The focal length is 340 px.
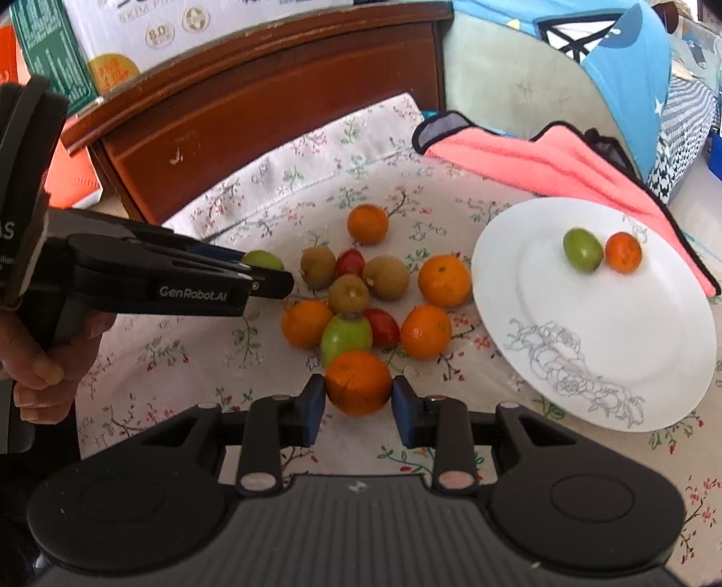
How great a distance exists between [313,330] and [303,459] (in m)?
0.074

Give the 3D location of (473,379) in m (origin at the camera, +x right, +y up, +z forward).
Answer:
(0.066, -0.042, 0.177)

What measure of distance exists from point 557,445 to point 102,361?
0.325m

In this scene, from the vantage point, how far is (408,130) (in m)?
0.377

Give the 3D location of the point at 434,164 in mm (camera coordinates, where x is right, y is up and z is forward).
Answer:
(83, 148, 329)

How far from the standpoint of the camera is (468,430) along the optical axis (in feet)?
0.249

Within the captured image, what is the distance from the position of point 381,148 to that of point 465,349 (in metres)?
0.273

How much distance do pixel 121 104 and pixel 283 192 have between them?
0.198 meters

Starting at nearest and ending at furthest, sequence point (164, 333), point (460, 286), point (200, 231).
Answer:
1. point (460, 286)
2. point (164, 333)
3. point (200, 231)

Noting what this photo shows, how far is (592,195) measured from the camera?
0.799 feet

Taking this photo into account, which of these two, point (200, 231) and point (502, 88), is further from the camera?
point (502, 88)

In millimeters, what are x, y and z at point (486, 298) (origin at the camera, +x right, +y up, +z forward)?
(80, 3, 195)

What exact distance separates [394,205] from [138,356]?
0.256 metres

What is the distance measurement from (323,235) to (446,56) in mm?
359

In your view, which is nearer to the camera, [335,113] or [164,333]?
[164,333]

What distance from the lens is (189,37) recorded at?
22.6 centimetres

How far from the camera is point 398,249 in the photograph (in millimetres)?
252

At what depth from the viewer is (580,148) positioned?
0.807ft

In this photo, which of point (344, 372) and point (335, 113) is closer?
point (344, 372)

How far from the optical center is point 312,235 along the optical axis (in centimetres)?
27.8

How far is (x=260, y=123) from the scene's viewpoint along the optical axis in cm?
31.6

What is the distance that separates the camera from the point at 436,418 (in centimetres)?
9.3

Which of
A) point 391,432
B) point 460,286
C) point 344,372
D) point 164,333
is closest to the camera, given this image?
point 344,372
